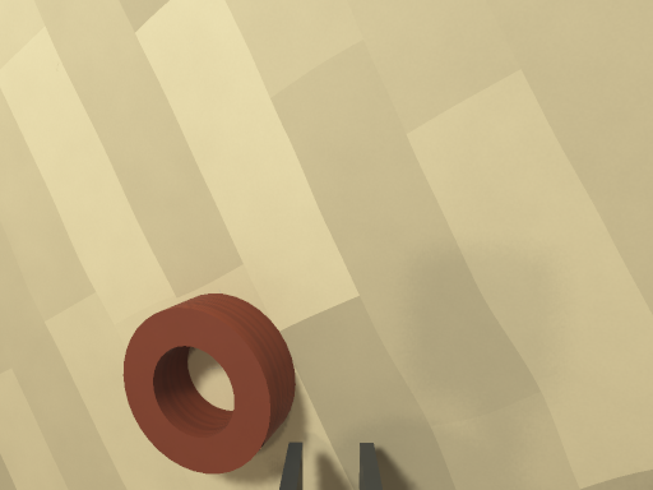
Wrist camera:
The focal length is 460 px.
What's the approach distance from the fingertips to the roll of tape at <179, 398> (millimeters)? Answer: It's 19 millimeters.
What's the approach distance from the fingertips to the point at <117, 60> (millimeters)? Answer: It's 21 millimeters.
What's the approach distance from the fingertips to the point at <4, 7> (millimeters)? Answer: It's 36 millimeters.
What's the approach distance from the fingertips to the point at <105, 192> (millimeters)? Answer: It's 30 millimeters.
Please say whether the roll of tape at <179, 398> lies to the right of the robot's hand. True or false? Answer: false
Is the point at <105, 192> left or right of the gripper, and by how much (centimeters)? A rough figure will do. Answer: 9 centimeters left or so.
